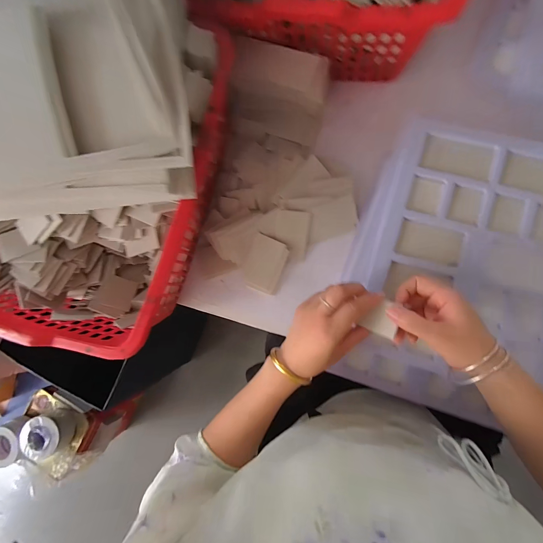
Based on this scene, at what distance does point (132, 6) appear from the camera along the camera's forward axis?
29.9 cm

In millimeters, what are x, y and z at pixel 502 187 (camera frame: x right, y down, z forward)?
(324, -118, 396)

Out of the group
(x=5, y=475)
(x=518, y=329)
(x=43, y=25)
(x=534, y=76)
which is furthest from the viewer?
(x=5, y=475)

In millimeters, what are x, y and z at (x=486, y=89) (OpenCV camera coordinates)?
(349, -296, 459)

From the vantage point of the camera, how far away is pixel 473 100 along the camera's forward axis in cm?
46.4

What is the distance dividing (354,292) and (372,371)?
17.9 centimetres

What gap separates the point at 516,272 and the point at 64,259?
0.654 m

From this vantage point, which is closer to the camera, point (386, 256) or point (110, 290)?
point (386, 256)

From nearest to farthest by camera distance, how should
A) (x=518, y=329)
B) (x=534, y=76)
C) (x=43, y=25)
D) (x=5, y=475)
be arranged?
(x=43, y=25)
(x=518, y=329)
(x=534, y=76)
(x=5, y=475)

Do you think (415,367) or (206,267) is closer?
(415,367)

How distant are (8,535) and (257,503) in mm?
1922

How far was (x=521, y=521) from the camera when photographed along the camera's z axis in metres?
0.217

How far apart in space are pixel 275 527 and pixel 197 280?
0.378 m

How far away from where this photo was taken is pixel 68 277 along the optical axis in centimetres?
43.8

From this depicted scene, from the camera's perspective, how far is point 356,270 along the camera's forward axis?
0.439 meters

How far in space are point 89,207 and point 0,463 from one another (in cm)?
104.7

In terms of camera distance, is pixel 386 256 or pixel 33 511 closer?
pixel 386 256

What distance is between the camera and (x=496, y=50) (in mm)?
461

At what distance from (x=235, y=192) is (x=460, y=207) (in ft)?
1.161

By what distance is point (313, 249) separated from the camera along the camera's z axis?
503 millimetres

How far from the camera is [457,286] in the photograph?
40.0 cm

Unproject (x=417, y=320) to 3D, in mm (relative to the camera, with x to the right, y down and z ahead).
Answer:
(156, 53, 302)

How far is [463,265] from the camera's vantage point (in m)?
0.397
